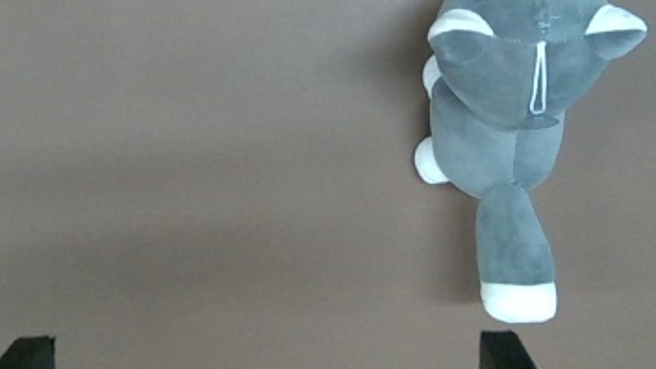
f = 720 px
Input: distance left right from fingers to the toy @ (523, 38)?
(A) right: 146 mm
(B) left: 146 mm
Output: A
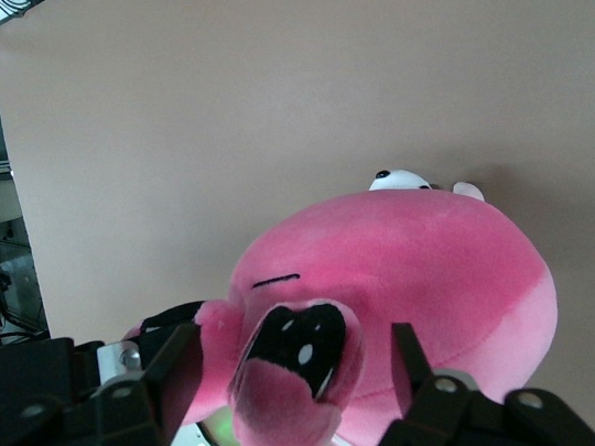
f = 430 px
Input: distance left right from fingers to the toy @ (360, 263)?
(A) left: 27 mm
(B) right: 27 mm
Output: B
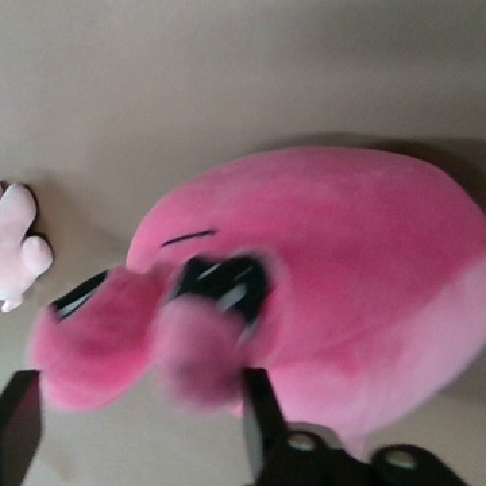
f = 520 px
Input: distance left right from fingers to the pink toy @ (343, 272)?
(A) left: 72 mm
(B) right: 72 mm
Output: B
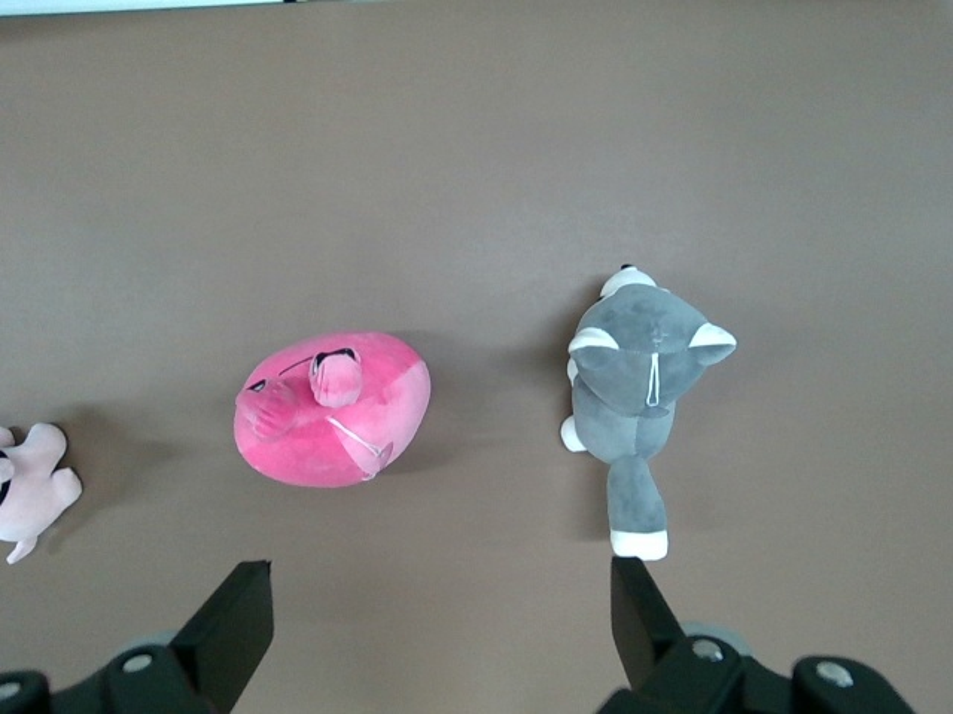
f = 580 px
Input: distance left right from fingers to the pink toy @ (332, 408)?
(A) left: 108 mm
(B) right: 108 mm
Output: A
